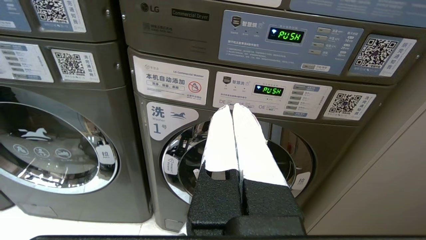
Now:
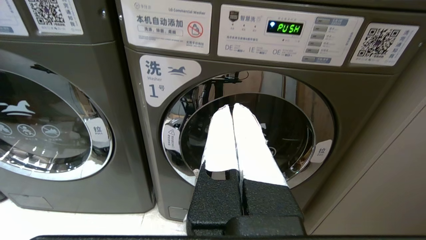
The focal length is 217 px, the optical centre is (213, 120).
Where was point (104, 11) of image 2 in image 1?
[118, 64]
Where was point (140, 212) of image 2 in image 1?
[138, 222]
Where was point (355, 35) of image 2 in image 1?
[326, 98]
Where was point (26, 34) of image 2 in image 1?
[52, 81]
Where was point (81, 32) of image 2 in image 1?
[98, 81]
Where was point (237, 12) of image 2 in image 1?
[229, 78]
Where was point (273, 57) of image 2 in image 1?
[259, 110]
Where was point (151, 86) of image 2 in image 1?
[155, 124]
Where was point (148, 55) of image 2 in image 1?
[154, 102]
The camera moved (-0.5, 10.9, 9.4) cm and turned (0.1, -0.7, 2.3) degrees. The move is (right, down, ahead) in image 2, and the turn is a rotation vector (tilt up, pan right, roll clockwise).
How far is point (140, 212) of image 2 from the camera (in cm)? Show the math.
Same point in image 1: (138, 222)
Lens distortion: small
With the camera's turn undone = (138, 222) rotated by (-0.1, 0.7, -2.3) degrees = (145, 225)
Disparity in y = 225 - 212 = 13 px
Pixels from centre = 225 - 120 = 105 px
Depth = (focal length * move down - pixels from centre * move ahead) / disparity = (217 * 10.9 - 105 * 9.4) / 13 = (2365.3 - 987) / 13 = 1378.3 / 13 = 106.0 cm
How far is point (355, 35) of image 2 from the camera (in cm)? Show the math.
Same point in image 1: (326, 98)
Lens distortion: small
With the camera's turn undone = (326, 98) rotated by (-0.1, 0.7, -2.3) degrees = (328, 94)
Disparity in y = 94 - 35 = 59 px
Pixels from centre = 94 - 120 = -26 px
Depth = (focal length * move down - pixels from centre * move ahead) / disparity = (217 * 10.9 - (-26) * 9.4) / 59 = (2365.3 - (-244.4)) / 59 = 2609.7 / 59 = 44.2 cm
